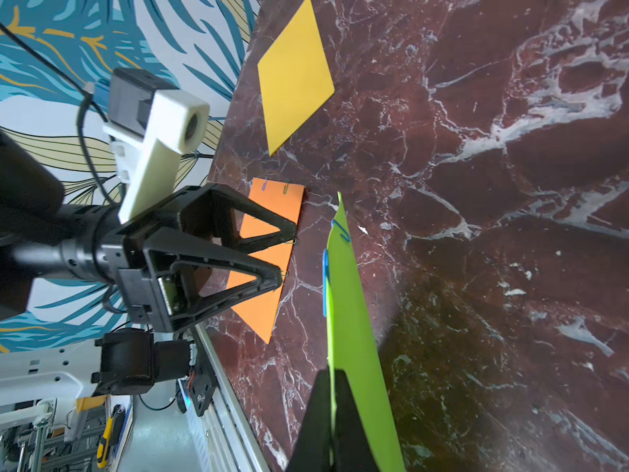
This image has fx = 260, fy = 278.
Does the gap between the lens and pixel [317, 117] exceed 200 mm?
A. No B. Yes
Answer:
B
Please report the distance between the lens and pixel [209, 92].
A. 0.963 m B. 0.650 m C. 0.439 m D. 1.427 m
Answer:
B
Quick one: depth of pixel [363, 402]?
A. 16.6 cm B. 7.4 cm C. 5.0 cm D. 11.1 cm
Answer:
D
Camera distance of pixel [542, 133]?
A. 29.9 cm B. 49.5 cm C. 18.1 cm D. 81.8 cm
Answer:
C
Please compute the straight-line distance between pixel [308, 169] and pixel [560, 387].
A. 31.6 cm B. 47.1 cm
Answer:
A
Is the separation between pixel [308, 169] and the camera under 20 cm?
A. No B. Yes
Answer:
A
